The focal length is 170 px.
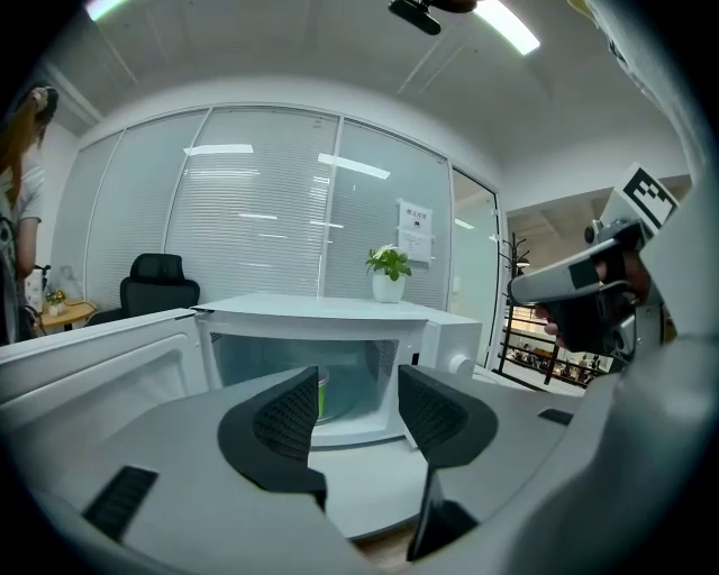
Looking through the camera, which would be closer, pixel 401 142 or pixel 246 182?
pixel 246 182

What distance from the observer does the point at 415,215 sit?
1.309 metres

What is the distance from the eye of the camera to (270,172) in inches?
37.87

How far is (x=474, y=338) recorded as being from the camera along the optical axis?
245mm

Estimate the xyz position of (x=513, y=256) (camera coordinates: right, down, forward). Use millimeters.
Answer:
(1815, -331, 1576)

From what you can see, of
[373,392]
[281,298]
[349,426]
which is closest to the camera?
[349,426]

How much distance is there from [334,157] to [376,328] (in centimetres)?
133.8

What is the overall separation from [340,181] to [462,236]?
1293 millimetres

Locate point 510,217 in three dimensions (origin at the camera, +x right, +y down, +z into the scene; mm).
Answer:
(2113, -945, 1816)

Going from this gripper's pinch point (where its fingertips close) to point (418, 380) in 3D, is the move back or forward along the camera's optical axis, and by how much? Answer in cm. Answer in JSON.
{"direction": "back", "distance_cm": 3.4}

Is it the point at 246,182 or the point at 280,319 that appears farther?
the point at 246,182

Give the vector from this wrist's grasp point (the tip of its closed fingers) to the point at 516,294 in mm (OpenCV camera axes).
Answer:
(133, -44, 11)

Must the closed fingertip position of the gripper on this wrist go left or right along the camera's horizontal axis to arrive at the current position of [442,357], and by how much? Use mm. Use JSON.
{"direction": "right", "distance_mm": 117}

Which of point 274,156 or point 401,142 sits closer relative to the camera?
point 274,156

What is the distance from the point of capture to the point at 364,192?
117.5 centimetres

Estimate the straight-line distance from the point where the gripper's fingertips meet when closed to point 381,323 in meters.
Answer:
0.134

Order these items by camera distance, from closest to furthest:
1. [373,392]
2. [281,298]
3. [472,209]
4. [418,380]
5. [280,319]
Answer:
[418,380], [280,319], [373,392], [281,298], [472,209]

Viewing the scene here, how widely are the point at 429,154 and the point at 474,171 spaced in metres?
0.712

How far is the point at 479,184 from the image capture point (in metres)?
1.665

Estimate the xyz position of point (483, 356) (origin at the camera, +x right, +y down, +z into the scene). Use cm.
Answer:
(160.3, 93.0, 181.0)

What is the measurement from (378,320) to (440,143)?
2.142 metres

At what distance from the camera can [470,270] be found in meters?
1.616

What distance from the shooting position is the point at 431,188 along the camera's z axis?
1.375 metres

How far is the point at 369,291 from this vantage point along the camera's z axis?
121.7 cm

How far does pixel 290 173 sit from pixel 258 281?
76.7 centimetres

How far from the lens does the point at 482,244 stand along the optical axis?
1689 millimetres

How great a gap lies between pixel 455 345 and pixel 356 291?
0.970 meters
